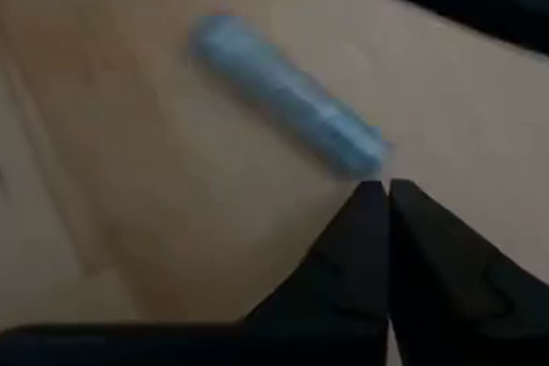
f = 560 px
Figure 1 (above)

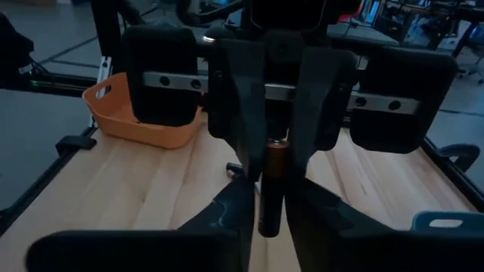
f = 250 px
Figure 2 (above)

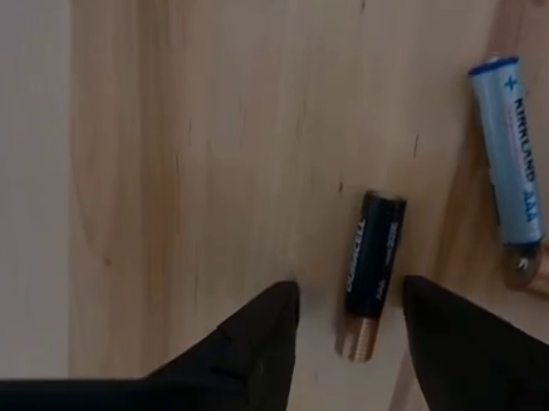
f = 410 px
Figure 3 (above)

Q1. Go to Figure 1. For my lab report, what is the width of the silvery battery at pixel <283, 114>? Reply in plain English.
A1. Somewhere near 1.0 cm.

